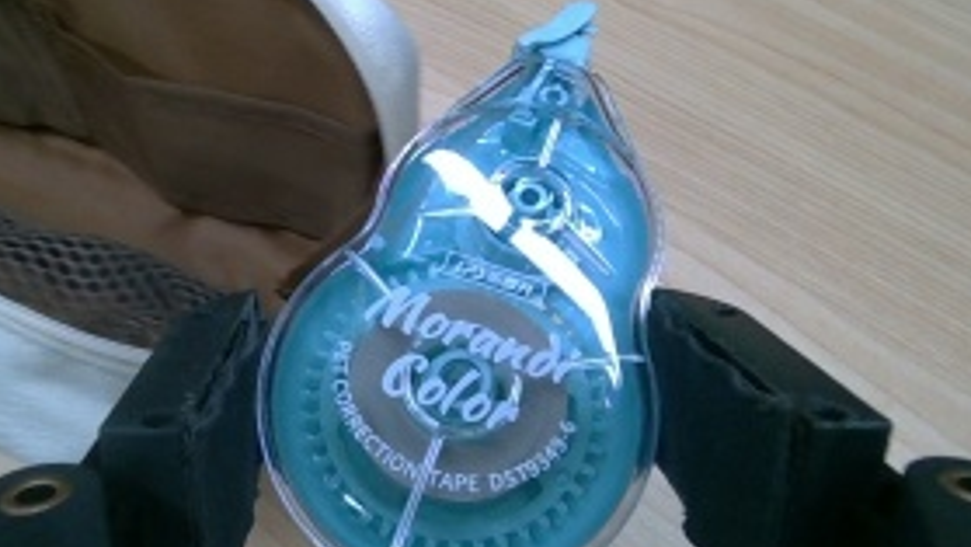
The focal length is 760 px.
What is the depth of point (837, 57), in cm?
27.2
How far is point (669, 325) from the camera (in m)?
0.086
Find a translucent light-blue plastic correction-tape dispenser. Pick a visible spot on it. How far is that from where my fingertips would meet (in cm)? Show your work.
Where the fingertips would meet: pixel (448, 332), depth ≈ 11.2 cm
Translucent light-blue plastic correction-tape dispenser: pixel (457, 398), depth ≈ 7.8 cm
Ahead = object depth − fingertip depth = 7.8 − 11.2 = -3.4 cm
Right of the fingertips ≈ -0.2 cm
Down from the fingertips ≈ 0.5 cm
Total distance = √(ahead² + right² + down²) = √((-3.4)² + (-0.2)² + 0.5²) = 3.4 cm
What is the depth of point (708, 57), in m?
0.273
